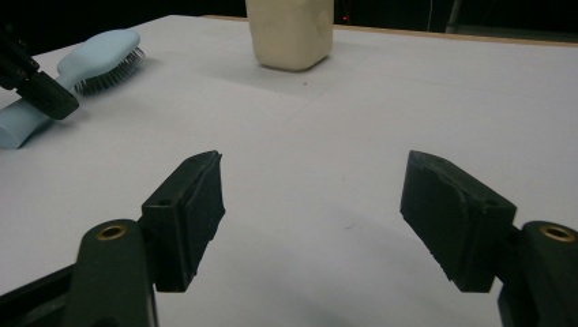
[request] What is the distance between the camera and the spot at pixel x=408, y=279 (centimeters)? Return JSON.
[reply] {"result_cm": 14.0}
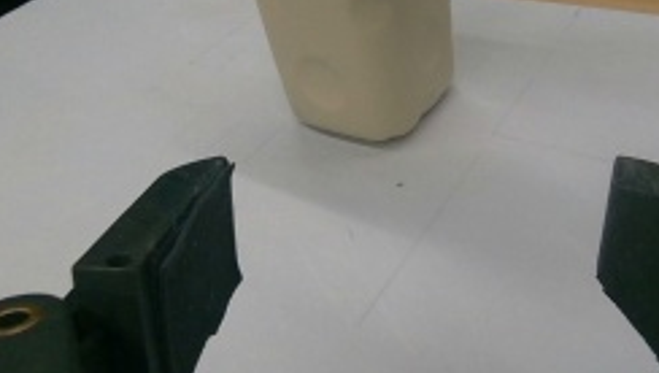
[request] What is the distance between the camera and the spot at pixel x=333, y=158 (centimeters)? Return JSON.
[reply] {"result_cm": 32.4}
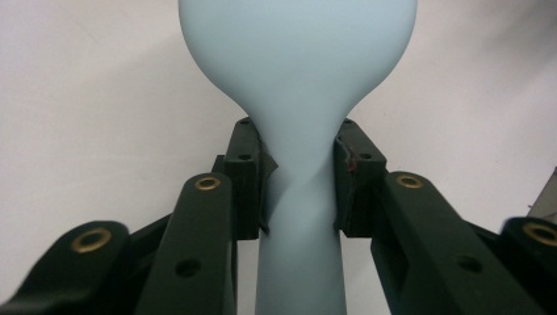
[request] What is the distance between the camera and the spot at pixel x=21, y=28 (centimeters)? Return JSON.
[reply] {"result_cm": 19.8}
